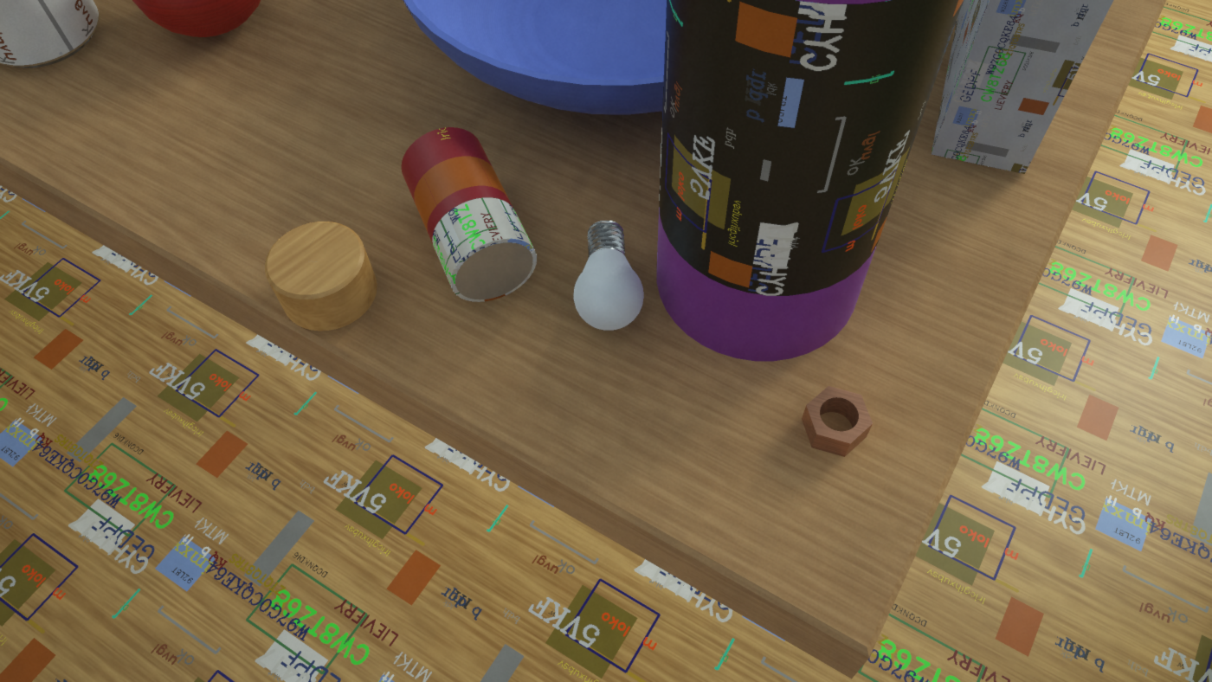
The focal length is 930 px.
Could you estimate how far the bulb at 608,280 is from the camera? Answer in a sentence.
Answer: Its depth is about 321 mm.
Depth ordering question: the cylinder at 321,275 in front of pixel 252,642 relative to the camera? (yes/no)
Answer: yes
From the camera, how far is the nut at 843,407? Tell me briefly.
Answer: Close to 314 mm.
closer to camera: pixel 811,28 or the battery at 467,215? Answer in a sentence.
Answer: Pixel 811,28 is in front.
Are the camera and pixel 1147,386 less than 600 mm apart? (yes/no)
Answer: no
